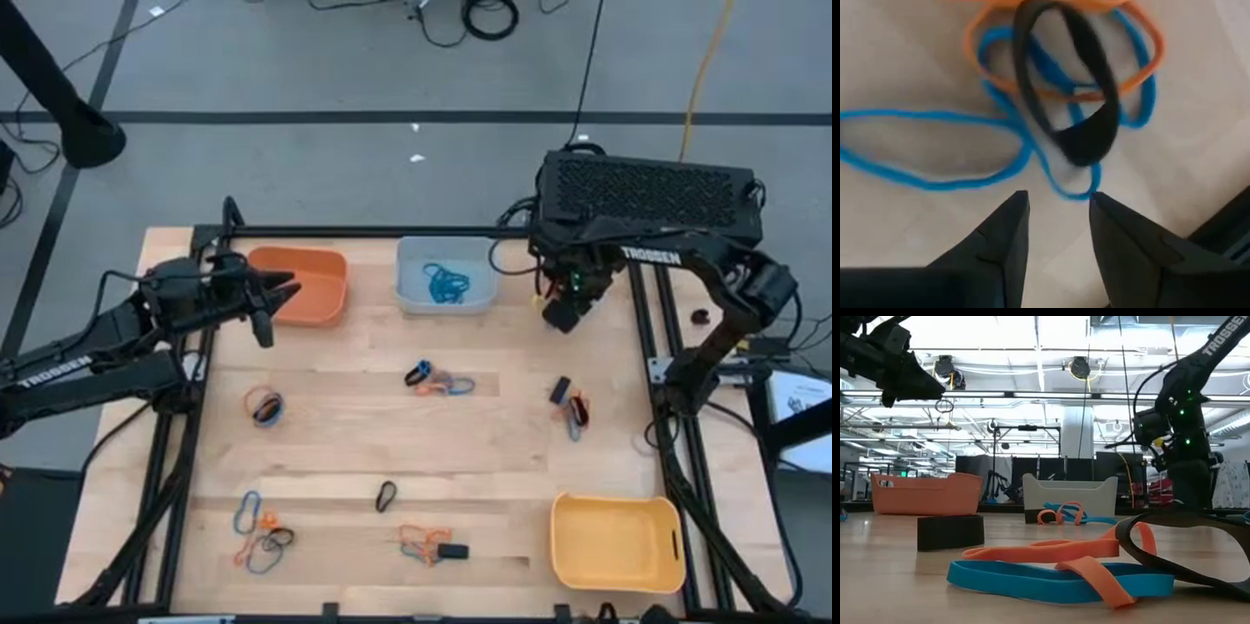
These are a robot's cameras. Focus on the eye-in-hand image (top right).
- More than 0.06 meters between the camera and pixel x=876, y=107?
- yes
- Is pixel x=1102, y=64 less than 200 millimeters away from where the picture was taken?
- yes
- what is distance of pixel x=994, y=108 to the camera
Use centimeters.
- approximately 11.7 centimeters
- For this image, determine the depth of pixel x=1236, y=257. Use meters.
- approximately 0.180 meters
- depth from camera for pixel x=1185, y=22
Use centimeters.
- approximately 12.4 centimeters
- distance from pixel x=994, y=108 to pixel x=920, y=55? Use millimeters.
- approximately 32 millimeters
